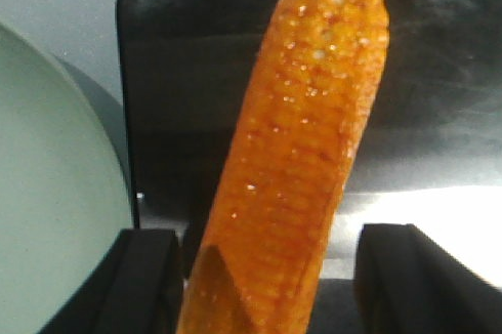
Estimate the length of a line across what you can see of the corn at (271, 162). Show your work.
True size: about 3.4 cm
Edges: (229, 150), (344, 184)
Apparent size = sqrt((344 - 229)^2 + (184 - 150)^2) = 120 px
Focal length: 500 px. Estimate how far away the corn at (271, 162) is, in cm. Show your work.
Distance = focal length * true size / apparent size = 500 * 3.4 / 120 = 14.2 cm
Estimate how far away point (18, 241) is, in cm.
22.8
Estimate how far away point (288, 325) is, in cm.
14.3
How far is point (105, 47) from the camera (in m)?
0.217
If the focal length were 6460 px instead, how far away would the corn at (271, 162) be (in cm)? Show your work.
Distance = focal length * true size / apparent size = 6460 * 3.4 / 120 = 183.0 cm
